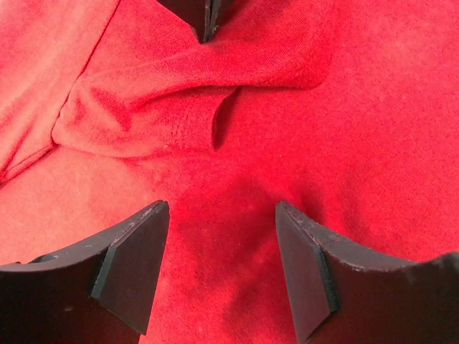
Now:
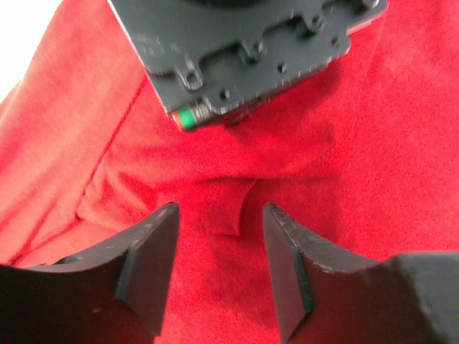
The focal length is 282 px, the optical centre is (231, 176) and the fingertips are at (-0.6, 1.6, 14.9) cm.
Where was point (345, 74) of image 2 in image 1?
out of view
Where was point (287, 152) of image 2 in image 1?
[262, 58]
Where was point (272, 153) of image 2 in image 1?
[247, 60]
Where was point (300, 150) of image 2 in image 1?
[276, 53]
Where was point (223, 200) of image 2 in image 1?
[197, 112]
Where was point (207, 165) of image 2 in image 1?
[180, 75]
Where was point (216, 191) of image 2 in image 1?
[190, 102]
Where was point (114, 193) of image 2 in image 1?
[87, 112]
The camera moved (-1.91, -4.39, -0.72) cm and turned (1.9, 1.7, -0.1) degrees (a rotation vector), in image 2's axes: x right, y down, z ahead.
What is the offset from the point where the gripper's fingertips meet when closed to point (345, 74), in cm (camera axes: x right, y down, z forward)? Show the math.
Same point in image 1: out of view, so can't triangulate
Depth by eye ≈ 13.9 cm
Right of the camera = (x − centre x) × depth / focal length = (345 − 231) × 13.9 / 282 = 5.6 cm
Down from the camera = (y − centre y) × depth / focal length = (74 − 176) × 13.9 / 282 = -5.0 cm
From the fingertips = (right, down, depth) − fingertips = (5.6, -5.0, 13.9) − (-0.6, 1.6, 14.9) = (6.2, -6.6, -1.0) cm
If I closed now, would that point be between the fingertips? no
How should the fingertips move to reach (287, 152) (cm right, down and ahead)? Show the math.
Same point in image 1: (262, 58)
Lens distortion: small
Without the rotation = (262, 58) rotated by (-1.9, -1.7, 0.1) degrees = (253, 69)
Disparity in y = 69 − 152 = -83 px
Pixels from centre = 69 − 176 = -107 px
Depth = (focal length × move down − pixels from centre × move ahead) / disparity = (282 × (-4.39) − (-107) × (-0.72)) / (-83) = (-1237.98 − 77.04) / (-83) = -1315.02 / (-83) = 15.8 cm
Right of the camera = (x − centre x) × depth / focal length = (287 − 231) × 15.8 / 282 = 3.1 cm
Down from the camera = (y − centre y) × depth / focal length = (152 − 176) × 15.8 / 282 = -1.3 cm
From the fingertips = (right, down, depth) − fingertips = (3.1, -1.3, 15.8) − (-0.6, 1.6, 14.9) = (3.7, -2.9, 0.9) cm
If I closed now, would that point be between the fingertips? no
